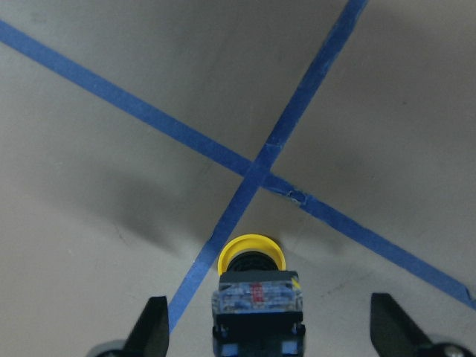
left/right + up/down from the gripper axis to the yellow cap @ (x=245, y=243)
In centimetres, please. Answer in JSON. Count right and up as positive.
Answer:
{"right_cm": -0.9, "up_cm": 1.7}
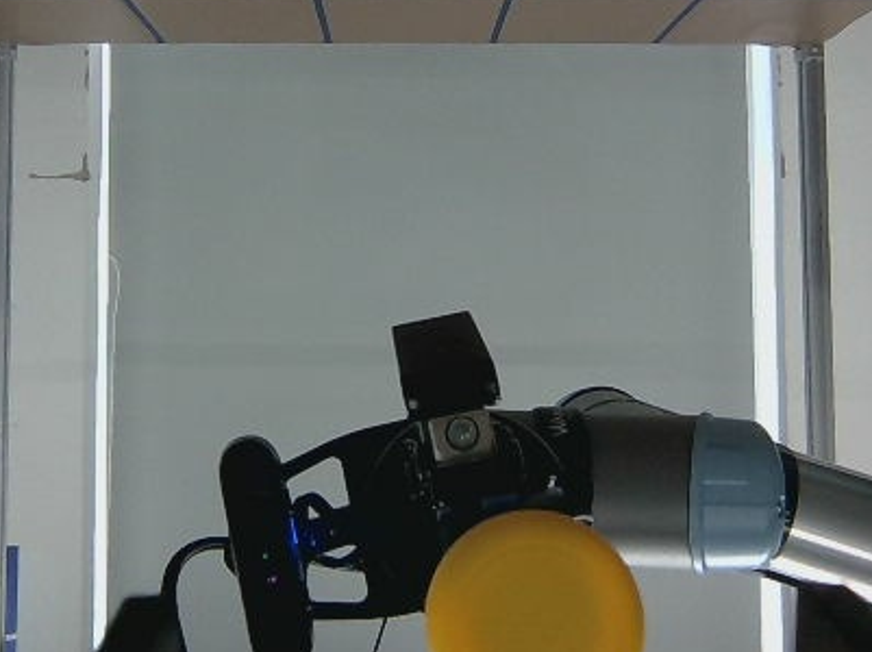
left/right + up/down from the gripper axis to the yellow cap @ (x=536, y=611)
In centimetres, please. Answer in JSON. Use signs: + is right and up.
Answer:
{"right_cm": 1.3, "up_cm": -1.8}
